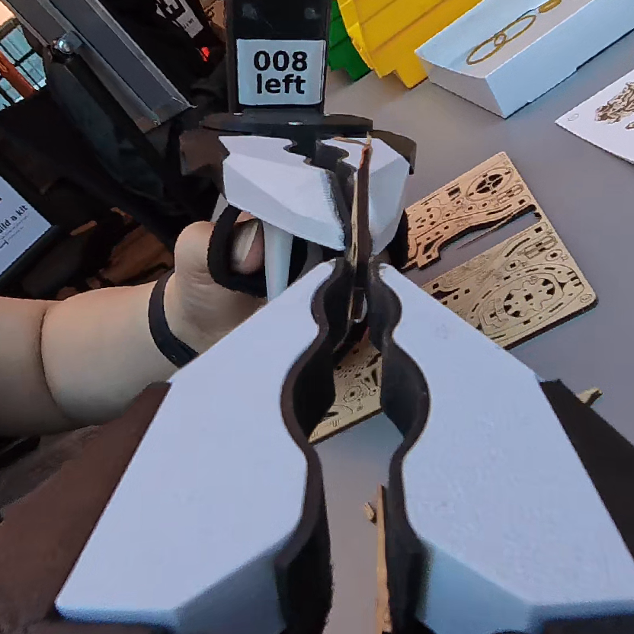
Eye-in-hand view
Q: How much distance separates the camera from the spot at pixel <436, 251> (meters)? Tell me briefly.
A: About 0.336 meters.
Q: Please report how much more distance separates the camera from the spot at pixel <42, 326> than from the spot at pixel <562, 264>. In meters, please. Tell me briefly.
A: by 0.190 meters
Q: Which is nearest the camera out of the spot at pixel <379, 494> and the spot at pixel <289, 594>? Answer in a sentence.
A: The spot at pixel <289, 594> is closer.
